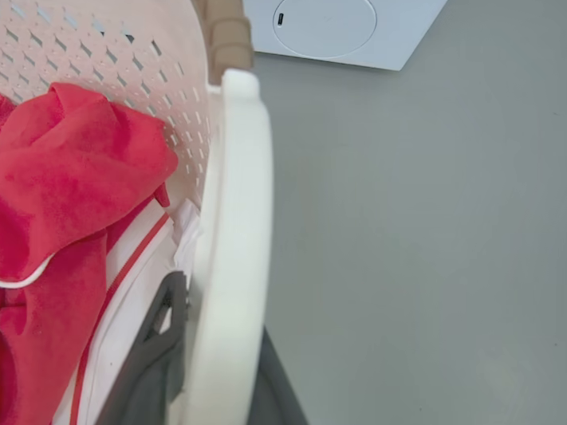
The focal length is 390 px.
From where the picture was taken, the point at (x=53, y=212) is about 124 mm away.
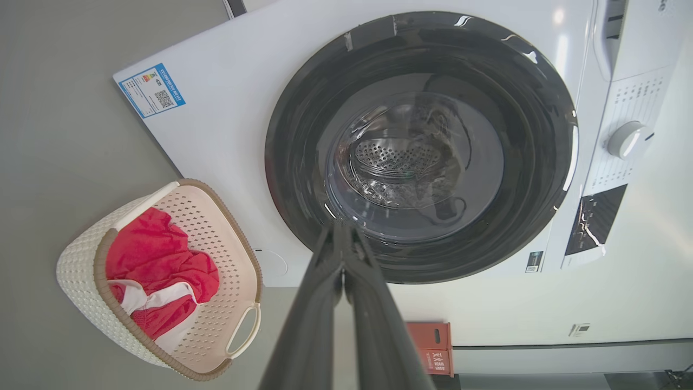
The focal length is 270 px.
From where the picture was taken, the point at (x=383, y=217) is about 568 mm away.
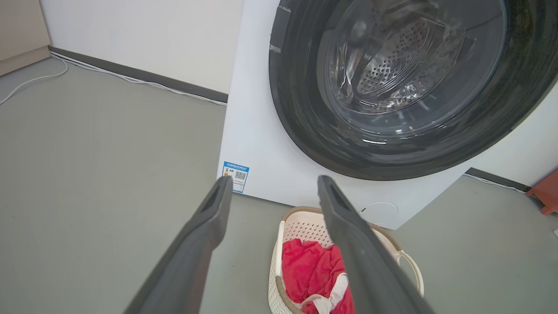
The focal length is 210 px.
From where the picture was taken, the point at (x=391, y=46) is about 398 mm away.
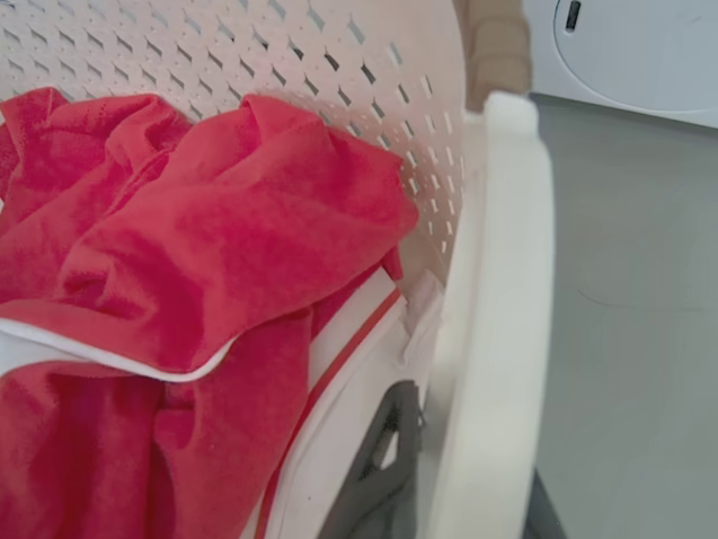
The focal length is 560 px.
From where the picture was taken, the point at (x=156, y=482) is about 161 mm away.
